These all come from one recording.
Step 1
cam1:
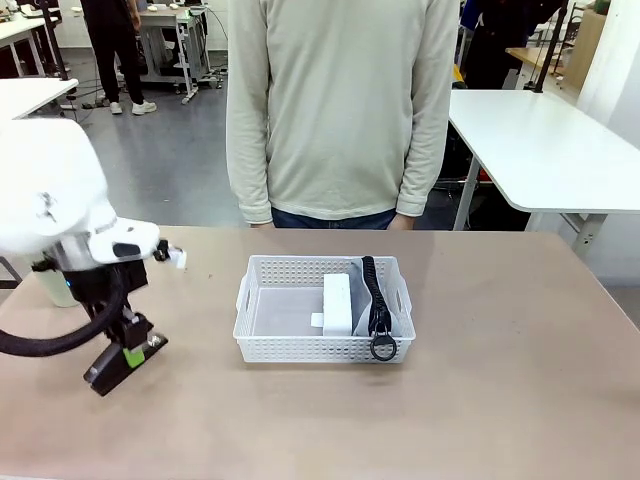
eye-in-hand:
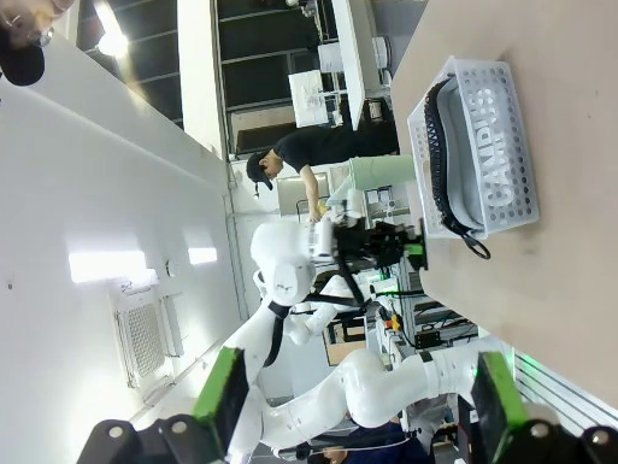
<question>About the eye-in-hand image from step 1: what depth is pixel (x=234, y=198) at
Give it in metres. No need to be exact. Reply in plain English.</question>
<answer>The depth is 6.04 m.</answer>
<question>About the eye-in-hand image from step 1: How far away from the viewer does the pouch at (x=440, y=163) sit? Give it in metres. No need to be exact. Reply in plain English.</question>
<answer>It's about 0.54 m away.</answer>
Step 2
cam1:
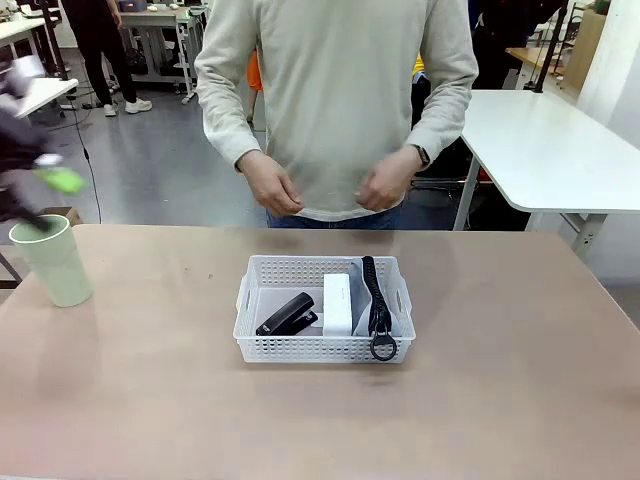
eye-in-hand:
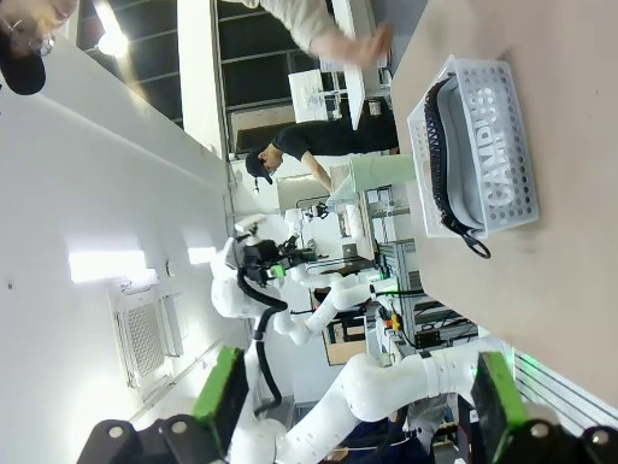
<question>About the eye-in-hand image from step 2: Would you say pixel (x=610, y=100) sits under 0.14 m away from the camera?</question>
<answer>no</answer>
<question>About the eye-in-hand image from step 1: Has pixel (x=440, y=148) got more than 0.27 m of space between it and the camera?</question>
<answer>yes</answer>
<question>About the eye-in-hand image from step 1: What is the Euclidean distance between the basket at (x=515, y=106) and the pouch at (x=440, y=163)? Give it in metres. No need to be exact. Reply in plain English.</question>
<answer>Around 0.12 m.</answer>
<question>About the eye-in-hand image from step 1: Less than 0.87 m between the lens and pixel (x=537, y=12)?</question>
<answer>yes</answer>
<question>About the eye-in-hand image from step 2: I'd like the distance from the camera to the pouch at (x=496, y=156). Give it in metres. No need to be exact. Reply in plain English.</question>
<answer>Around 0.48 m.</answer>
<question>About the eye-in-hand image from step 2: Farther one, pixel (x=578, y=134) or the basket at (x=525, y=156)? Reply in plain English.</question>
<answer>The basket at (x=525, y=156) is deeper.</answer>
